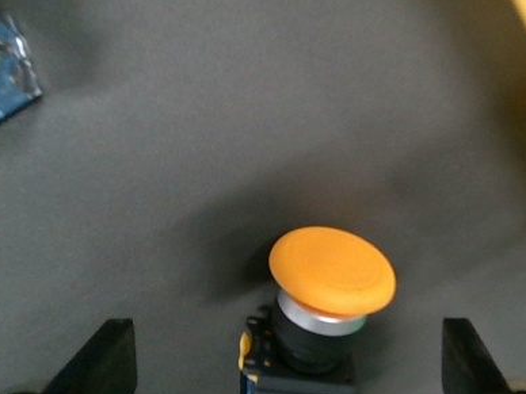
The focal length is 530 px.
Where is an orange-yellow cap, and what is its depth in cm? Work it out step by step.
Pixel: (334, 272)
Endpoints: (273, 249), (394, 294)
Size in the image = √((394 − 273)² + (294 − 249)²) = 129 px
Actual size ≈ 3.8 cm
Depth = focal length × actual size ÷ size in the image = 530 × 3.8 ÷ 129 = 15.6 cm
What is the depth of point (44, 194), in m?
0.163
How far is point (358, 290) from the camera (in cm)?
15.2
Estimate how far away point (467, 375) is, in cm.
12.2
